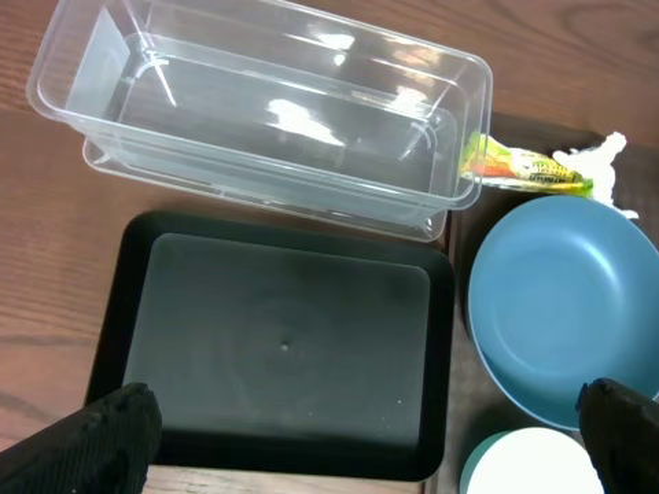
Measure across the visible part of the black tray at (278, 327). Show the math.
Actual size: about 28.7 cm
Edge pixels: (104, 330), (448, 376)
Size in pixels = sqrt((448 - 104)^2 + (376 - 330)^2) = 347 px
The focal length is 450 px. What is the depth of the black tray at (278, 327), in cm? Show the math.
Depth = focal length * actual size / size in pixels = 450 * 28.7 / 347 = 37.2 cm
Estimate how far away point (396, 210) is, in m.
0.374
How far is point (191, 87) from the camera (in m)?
0.416
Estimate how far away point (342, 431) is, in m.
0.374
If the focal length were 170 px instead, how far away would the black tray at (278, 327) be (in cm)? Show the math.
Depth = focal length * actual size / size in pixels = 170 * 28.7 / 347 = 14.1 cm
